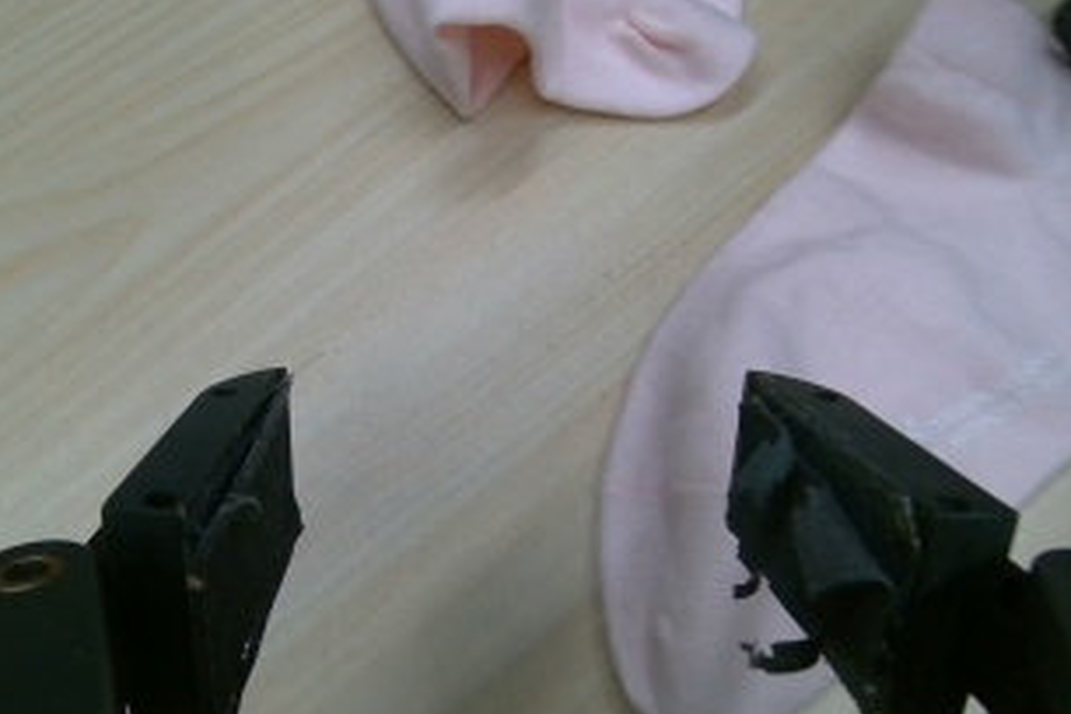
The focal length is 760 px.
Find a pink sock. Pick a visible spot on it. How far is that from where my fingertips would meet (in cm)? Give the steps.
Where the fingertips would meet: pixel (512, 435), depth: about 11.4 cm
Pink sock: pixel (631, 33), depth: about 19.1 cm
Forward = object depth - fingertip depth = 19.1 - 11.4 = 7.7 cm
Right of the fingertips: about 3.7 cm
Down from the fingertips: about -9.7 cm
Distance = sqrt(forward^2 + right^2 + down^2) = sqrt(7.7^2 + 3.7^2 + (-9.7)^2) = 12.9 cm
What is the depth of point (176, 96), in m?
0.198
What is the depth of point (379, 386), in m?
0.160
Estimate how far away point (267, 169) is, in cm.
18.6
